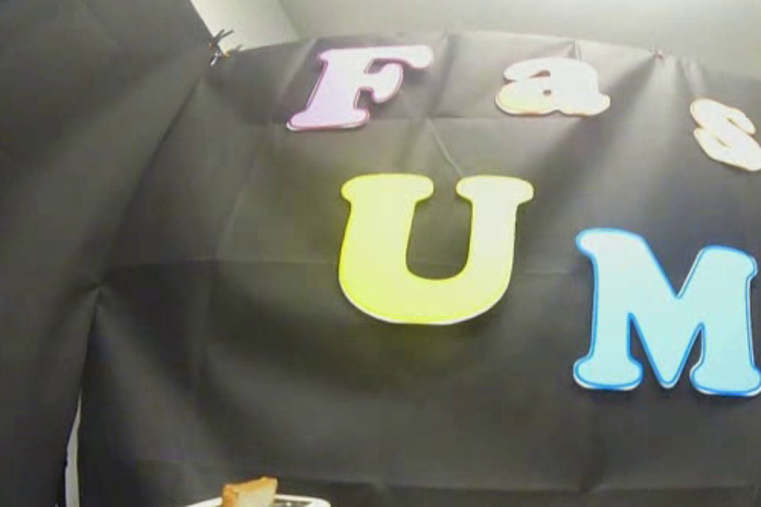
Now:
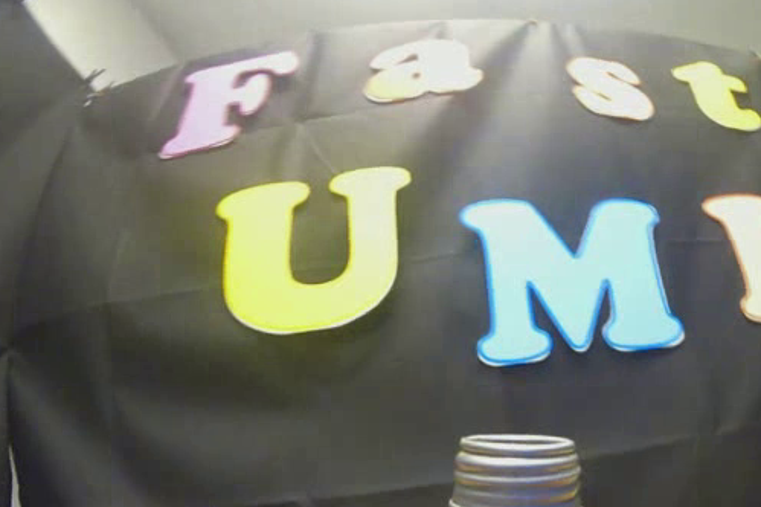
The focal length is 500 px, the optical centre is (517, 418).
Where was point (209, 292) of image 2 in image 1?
[321, 268]
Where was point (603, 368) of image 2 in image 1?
[684, 406]
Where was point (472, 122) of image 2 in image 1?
[595, 148]
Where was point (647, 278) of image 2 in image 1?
[739, 327]
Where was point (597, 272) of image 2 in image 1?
[694, 314]
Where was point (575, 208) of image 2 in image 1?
[683, 248]
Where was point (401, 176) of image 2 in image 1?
[525, 190]
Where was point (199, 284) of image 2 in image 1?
[310, 258]
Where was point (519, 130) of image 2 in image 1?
[639, 163]
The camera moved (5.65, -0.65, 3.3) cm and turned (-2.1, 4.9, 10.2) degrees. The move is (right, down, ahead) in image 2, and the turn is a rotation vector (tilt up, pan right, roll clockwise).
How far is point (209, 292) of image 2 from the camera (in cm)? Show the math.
Match in image 1: (321, 268)
Lens distortion: too large to triangulate
Depth: about 59.6 cm
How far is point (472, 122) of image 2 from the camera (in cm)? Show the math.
Match in image 1: (595, 148)
Lens distortion: too large to triangulate
Depth: about 70.9 cm
